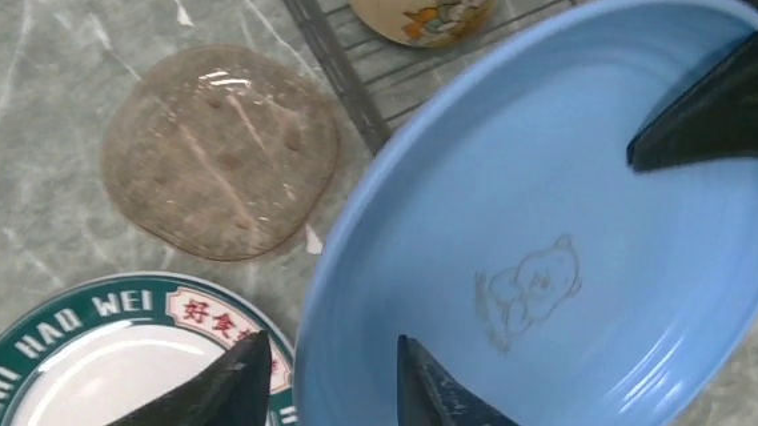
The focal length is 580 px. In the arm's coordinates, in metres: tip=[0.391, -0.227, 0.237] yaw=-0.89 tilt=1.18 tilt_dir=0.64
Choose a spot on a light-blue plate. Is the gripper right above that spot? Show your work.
Light-blue plate: pixel (576, 273)
Spot straight below the gripper: (330, 357)
Error right in the picture ~ 0.092 m
Error up in the picture ~ 0.039 m
Picture right, in the arm's axes = (cos(yaw), sin(yaw)) = (cos(-0.89), sin(-0.89)) = (0.629, -0.777)
Picture up, in the arm's axes = (-sin(yaw), cos(yaw)) = (0.777, 0.629)
Move = error right * picture right + error up * picture up = 0.092 * (0.629, -0.777) + 0.039 * (0.777, 0.629) = (0.088, -0.047) m
Target = tip + move = (0.391, -0.227) + (0.088, -0.047) = (0.479, -0.274) m
Distance to move = sqrt(0.088**2 + (-0.047)**2) = 0.100 m
Lined up (within 0.02 m)? 0.100 >= 0.02, so no
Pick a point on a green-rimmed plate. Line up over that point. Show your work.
Green-rimmed plate: pixel (128, 333)
Spot straight below the gripper: (330, 357)
Error right in the picture ~ -0.112 m
Error up in the picture ~ 0.041 m
Picture right, in the arm's axes = (cos(yaw), sin(yaw)) = (cos(-0.89), sin(-0.89)) = (0.629, -0.777)
Picture up, in the arm's axes = (-sin(yaw), cos(yaw)) = (0.777, 0.629)
Move = error right * picture right + error up * picture up = -0.112 * (0.629, -0.777) + 0.041 * (0.777, 0.629) = (-0.039, 0.113) m
Target = tip + move = (0.391, -0.227) + (-0.039, 0.113) = (0.352, -0.114) m
Distance to move = sqrt((-0.039)**2 + 0.113**2) = 0.120 m
Lined up before the move (within 0.02 m)? 0.120 >= 0.02, so no
